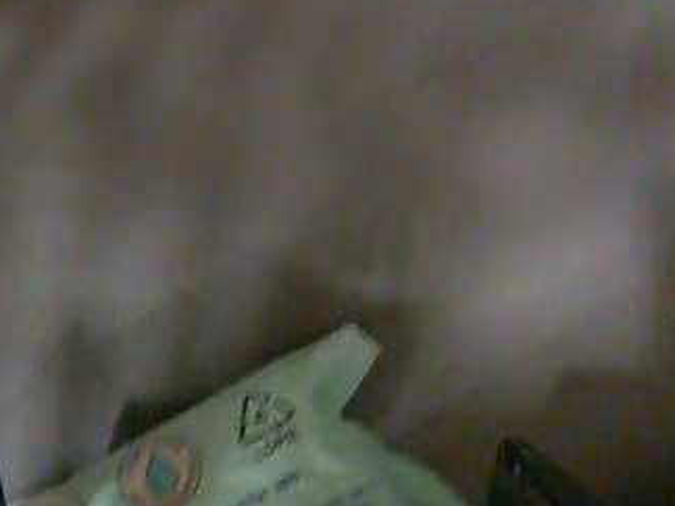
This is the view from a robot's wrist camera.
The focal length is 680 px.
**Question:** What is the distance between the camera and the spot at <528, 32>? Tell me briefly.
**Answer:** Looks like 131 mm.

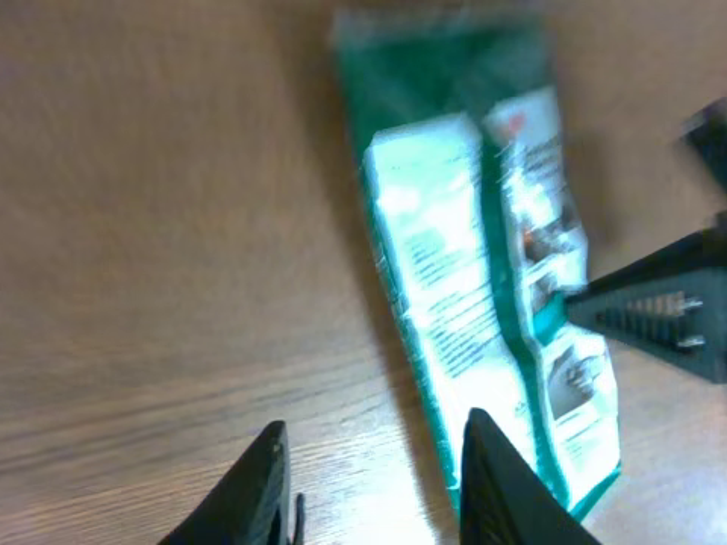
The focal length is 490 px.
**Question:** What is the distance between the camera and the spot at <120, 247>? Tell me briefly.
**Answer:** Looks like 188 mm.

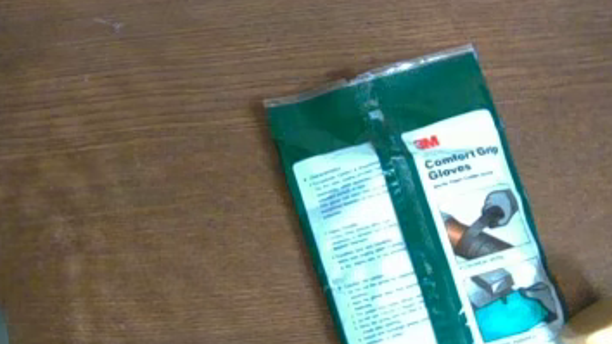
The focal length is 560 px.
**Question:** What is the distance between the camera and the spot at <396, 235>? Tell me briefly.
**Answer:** Looks like 339 mm.

